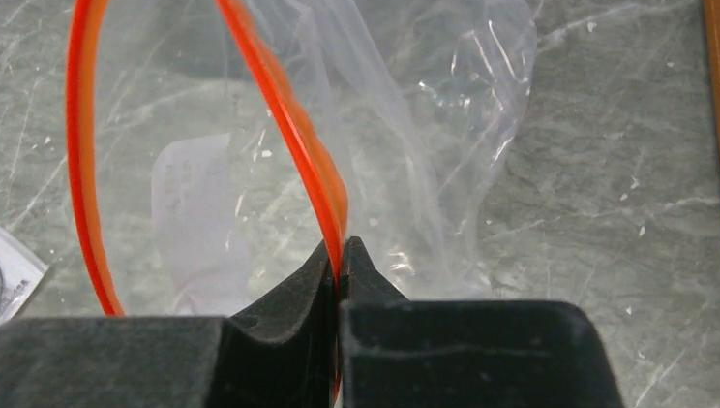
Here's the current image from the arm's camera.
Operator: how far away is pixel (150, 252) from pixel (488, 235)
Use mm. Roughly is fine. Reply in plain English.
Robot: I'd say 292 millimeters.
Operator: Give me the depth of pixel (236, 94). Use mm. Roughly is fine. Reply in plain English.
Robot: 379 millimeters, roughly.
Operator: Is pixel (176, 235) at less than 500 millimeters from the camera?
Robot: Yes.
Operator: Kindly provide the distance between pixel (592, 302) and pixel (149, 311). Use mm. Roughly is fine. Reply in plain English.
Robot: About 373 millimeters, straight-line.
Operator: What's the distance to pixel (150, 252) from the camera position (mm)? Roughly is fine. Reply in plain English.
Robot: Somewhere near 365 millimeters.
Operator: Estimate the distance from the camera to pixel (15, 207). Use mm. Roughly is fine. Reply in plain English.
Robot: That's 373 millimeters.
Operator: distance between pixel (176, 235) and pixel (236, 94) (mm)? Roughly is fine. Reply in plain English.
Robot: They're about 136 millimeters apart.
